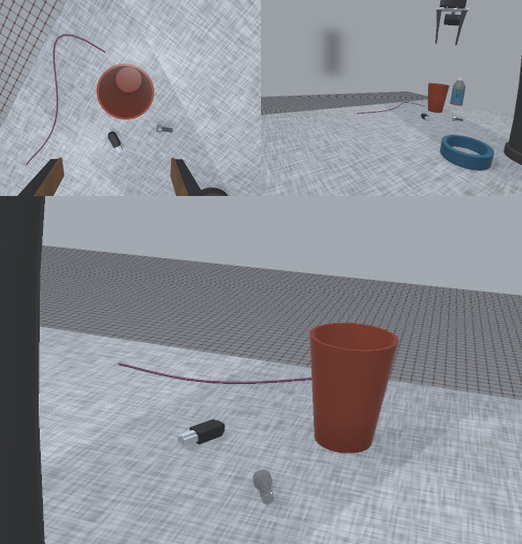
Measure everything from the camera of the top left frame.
The plug at (x=114, y=141) is at a depth of 14.7 inches.
The bolt at (x=163, y=129) appears at a camera distance of 14.3 inches.
As far as I can tell, the cup at (x=125, y=91) is 13.9 inches from the camera.
The picture puts the point at (x=158, y=95) at a depth of 14.0 inches.
From the lens, the point at (x=146, y=65) is about 13.4 inches away.
Seen from the camera, the point at (x=138, y=88) lies at a depth of 13.7 inches.
The estimated distance from the cup at (x=125, y=91) to the bolt at (x=163, y=129) is 4.4 inches.
The vector from the plug at (x=114, y=141) to the point at (x=53, y=73) has a length of 7.3 inches.
